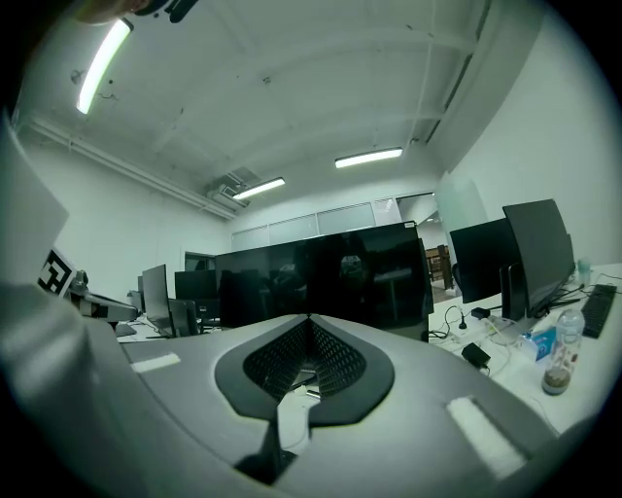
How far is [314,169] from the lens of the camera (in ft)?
10.557

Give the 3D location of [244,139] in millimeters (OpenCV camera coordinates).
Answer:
(-1265, -1970, 2271)

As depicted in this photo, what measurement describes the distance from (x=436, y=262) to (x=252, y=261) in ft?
11.139

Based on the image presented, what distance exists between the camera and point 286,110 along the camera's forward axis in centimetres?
185.4

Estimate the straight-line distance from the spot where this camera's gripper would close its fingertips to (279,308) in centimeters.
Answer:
29.7

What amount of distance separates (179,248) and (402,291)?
3.545m

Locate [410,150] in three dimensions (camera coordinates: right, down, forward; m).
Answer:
(2.263, -2.159, 2.647)

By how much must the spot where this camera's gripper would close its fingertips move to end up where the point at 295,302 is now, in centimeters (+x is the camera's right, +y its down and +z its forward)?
(-3.3, 9.5, 24.9)

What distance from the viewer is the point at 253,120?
6.274 ft

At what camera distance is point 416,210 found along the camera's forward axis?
2538mm

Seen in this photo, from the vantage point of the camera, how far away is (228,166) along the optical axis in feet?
8.555

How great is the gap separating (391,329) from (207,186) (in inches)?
169.67

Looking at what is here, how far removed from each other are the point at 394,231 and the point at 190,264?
3.942m

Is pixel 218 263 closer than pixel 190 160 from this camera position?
Yes

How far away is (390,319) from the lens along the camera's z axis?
0.290 metres

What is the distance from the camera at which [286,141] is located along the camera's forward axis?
226.6 centimetres

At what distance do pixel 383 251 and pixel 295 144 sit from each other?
3.126 metres

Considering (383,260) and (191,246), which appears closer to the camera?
(383,260)

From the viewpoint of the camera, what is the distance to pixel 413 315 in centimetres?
27.6

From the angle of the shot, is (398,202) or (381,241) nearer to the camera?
(381,241)

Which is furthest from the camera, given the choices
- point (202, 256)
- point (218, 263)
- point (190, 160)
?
point (202, 256)

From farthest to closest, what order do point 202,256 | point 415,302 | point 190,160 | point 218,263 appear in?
1. point 202,256
2. point 190,160
3. point 218,263
4. point 415,302

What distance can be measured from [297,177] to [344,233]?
11.123 ft

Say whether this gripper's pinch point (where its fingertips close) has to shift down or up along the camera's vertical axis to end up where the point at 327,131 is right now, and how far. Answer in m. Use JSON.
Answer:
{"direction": "up", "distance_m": 1.987}

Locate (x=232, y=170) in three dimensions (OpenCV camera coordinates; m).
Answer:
(-1.714, -1.600, 2.765)

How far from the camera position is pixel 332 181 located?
306.2 centimetres

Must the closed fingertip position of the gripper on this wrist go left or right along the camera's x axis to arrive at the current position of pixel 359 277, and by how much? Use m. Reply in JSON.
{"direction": "right", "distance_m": 0.115}
